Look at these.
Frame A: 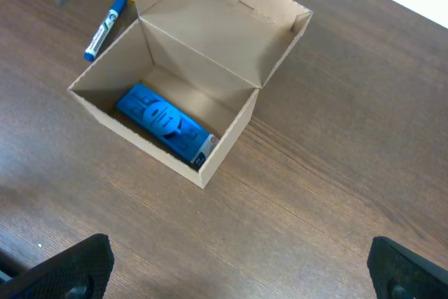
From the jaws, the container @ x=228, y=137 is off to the left as seen in the photo.
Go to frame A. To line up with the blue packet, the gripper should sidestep left.
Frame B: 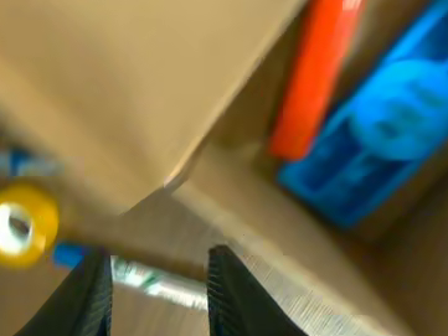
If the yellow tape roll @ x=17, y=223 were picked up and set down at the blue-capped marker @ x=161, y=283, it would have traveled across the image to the right.
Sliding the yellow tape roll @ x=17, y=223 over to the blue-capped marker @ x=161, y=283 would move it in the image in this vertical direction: down.
